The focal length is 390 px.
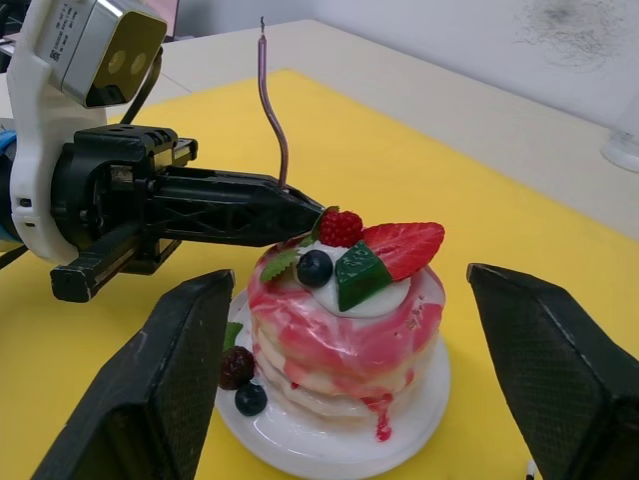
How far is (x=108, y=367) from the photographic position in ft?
0.205

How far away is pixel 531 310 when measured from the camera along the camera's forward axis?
75 mm

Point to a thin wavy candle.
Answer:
[284,148]

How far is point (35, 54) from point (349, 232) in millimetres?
130

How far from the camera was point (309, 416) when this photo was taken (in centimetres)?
16.9

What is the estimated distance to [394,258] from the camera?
15.0 cm

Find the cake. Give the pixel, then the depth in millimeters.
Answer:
[343,321], 144 millimeters

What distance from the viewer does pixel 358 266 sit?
0.470ft

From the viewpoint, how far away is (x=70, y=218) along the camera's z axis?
149mm

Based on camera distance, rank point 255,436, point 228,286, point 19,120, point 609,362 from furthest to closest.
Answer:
1. point 255,436
2. point 19,120
3. point 228,286
4. point 609,362

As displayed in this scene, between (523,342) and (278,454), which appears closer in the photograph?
(523,342)

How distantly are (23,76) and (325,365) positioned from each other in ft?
0.495

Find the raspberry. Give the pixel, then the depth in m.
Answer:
(341, 229), 0.158 m

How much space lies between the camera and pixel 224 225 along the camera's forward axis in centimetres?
16.1

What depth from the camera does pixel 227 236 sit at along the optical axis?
16.3cm

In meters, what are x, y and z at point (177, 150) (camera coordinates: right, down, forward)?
(-0.067, -0.042, 0.185)

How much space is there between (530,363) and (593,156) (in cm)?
48.1

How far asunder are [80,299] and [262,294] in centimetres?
6.4

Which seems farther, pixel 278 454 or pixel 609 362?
pixel 278 454

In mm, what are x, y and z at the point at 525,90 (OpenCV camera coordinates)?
(310, -219, 563)

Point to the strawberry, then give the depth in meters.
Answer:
[403,246], 0.154 meters
